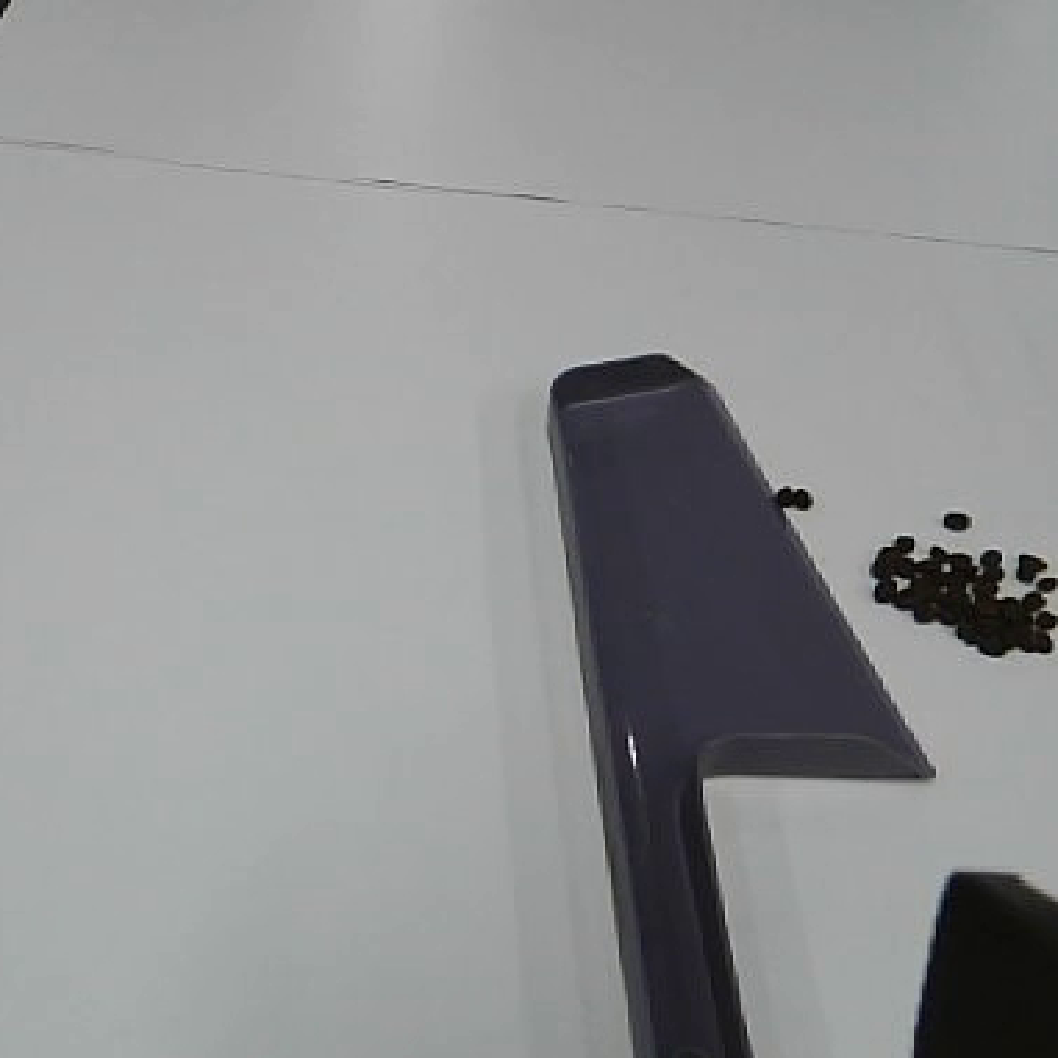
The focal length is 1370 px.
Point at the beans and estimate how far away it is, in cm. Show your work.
Location: (964, 592)
Opposite edges: (873, 585), (1055, 611)
Size in the image = √((1055 − 873)² + (611 − 585)²) = 184 px
True size ≈ 6.3 cm
Distance from the camera = focal length × true size ÷ size in the image = 1370 × 6.3 ÷ 184 = 46.9 cm
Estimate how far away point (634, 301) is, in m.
0.595
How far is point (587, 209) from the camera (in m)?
0.640
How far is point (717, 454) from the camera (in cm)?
52.4
